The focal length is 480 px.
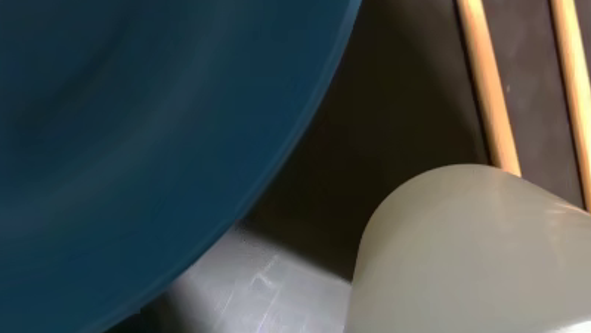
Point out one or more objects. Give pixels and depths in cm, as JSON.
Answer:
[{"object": "blue plate", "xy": [50, 128], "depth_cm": 12.1}]

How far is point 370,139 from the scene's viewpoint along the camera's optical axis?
14.4 cm

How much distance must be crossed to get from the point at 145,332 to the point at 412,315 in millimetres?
89

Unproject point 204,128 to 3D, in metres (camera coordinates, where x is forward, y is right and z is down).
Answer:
(0.104, -0.019, -0.008)

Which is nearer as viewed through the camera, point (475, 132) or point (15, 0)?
point (15, 0)

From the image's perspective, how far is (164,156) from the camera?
0.351 feet

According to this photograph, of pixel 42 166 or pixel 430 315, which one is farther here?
pixel 42 166

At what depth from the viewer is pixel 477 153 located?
0.152 metres

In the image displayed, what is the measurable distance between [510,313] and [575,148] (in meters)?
0.124

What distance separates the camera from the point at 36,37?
120 millimetres

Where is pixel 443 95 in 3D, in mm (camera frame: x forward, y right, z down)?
(147, 46, -22)

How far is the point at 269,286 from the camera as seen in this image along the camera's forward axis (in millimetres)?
142

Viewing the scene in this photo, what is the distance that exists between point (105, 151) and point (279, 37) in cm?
5.1

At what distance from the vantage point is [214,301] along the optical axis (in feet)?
0.455

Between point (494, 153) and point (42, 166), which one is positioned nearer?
point (42, 166)

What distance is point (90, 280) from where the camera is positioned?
9.0 cm

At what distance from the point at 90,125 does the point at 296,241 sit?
0.206 ft

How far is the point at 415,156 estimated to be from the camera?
14.8cm
